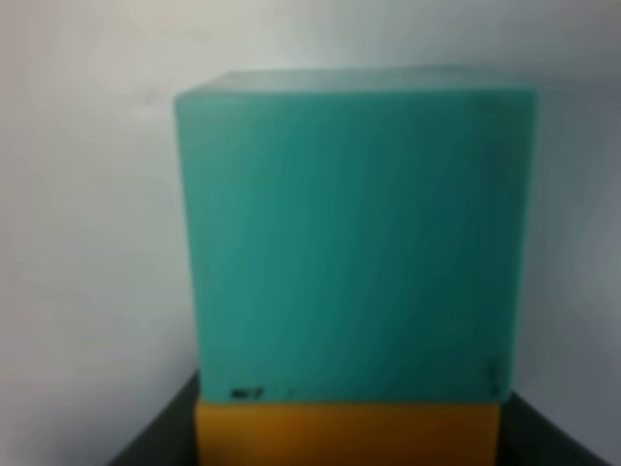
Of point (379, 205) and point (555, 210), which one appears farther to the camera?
point (555, 210)

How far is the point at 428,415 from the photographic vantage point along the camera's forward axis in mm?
92

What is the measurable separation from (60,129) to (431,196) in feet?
0.244

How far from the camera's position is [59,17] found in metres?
0.110

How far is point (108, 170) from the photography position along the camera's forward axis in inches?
4.59

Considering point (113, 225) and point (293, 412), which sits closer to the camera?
point (293, 412)

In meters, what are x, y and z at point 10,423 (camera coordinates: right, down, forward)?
(-0.069, 0.043, 0.136)

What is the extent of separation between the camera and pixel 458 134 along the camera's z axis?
0.254 ft

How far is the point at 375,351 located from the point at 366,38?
58 mm

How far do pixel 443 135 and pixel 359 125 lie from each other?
0.011m

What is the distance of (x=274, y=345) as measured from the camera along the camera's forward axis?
8.8cm

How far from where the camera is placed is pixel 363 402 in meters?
0.091

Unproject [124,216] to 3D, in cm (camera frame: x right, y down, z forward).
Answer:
(-3.8, -0.3, 12.0)

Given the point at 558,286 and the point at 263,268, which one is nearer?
the point at 263,268

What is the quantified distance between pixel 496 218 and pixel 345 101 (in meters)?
0.027

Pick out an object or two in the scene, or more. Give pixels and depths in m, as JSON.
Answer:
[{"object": "teal cube", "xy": [354, 238], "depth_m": 0.081}, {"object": "orange cube", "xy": [348, 427], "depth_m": 0.093}]

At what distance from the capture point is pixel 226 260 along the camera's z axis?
0.084m

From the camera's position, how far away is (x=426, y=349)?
8.8 cm
